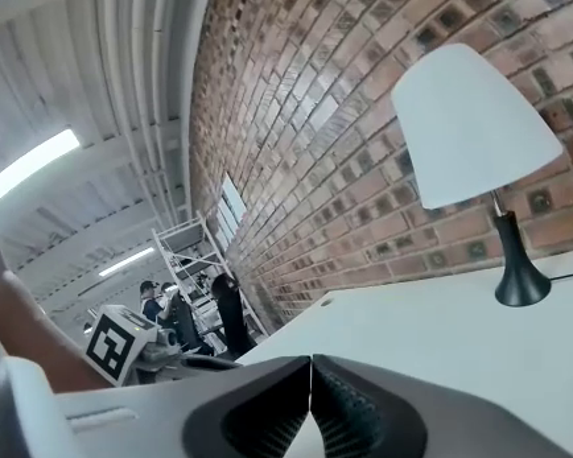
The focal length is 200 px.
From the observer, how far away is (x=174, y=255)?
2249mm

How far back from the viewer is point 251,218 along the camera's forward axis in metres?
1.247

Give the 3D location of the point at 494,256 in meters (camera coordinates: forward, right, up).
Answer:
(0.281, 0.428, -0.042)

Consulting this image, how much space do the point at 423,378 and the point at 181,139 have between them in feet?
8.578

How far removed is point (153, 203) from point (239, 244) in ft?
6.762

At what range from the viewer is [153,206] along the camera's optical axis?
2.930 m

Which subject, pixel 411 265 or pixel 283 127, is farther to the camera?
pixel 283 127

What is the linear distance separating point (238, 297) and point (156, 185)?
6.820 ft

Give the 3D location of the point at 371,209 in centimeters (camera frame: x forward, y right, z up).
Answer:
(52.3, 23.4, 5.9)

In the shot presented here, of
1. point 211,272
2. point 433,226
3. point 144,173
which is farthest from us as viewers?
point 211,272

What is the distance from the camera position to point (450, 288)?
12.96 inches

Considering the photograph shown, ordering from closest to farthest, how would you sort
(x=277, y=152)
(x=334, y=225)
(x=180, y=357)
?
(x=180, y=357) < (x=334, y=225) < (x=277, y=152)

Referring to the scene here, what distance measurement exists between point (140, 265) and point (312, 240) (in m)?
4.679

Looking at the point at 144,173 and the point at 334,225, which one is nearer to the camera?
the point at 334,225

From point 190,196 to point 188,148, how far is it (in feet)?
3.369

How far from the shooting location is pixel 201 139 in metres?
1.507

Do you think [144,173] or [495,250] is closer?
[495,250]

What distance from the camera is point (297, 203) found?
2.622 feet

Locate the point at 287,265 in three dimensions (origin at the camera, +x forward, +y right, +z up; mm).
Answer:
(1099, 2, -206)

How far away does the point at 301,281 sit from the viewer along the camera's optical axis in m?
1.024

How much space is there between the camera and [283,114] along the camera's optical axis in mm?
672

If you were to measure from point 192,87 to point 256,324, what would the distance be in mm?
2471

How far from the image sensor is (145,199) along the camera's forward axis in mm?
3267
